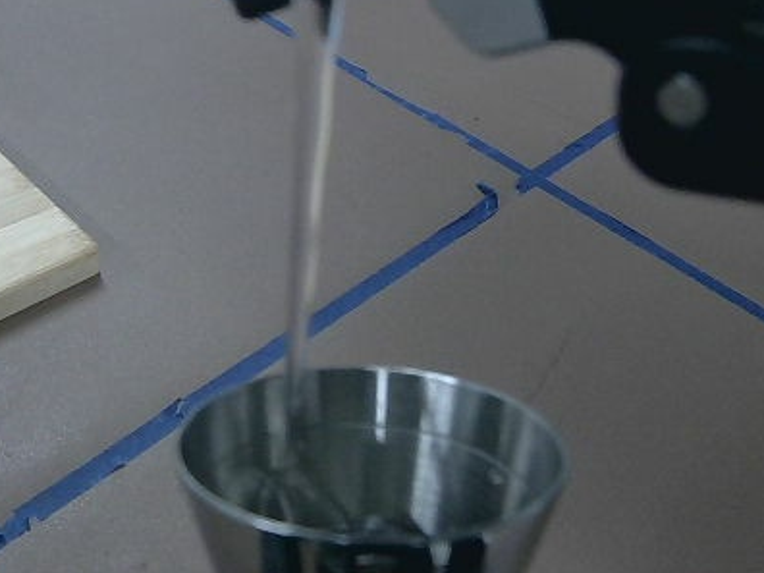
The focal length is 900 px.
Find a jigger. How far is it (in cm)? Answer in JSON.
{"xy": [371, 510], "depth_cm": 18.3}
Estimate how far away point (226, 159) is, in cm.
49.5
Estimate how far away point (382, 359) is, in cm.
39.7
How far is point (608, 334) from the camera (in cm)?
42.5
